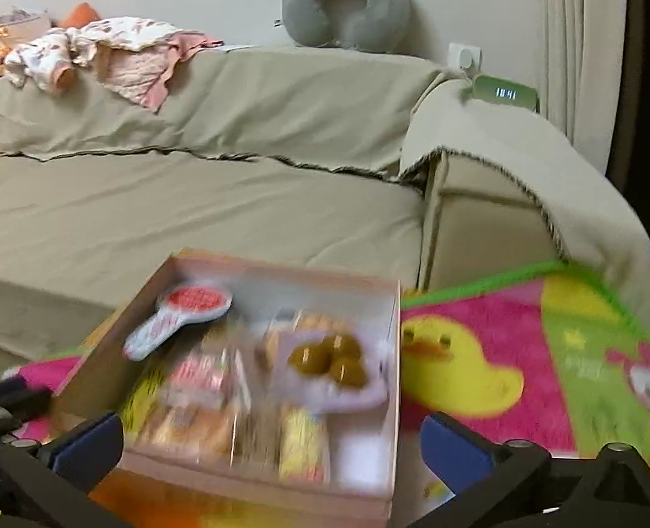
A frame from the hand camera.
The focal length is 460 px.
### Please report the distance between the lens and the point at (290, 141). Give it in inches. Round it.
42 in

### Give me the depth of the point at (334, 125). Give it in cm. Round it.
103 cm

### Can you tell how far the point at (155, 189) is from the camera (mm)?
862 mm

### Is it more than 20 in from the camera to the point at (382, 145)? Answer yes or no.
yes

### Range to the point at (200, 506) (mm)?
220 mm

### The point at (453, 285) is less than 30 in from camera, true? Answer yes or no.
yes

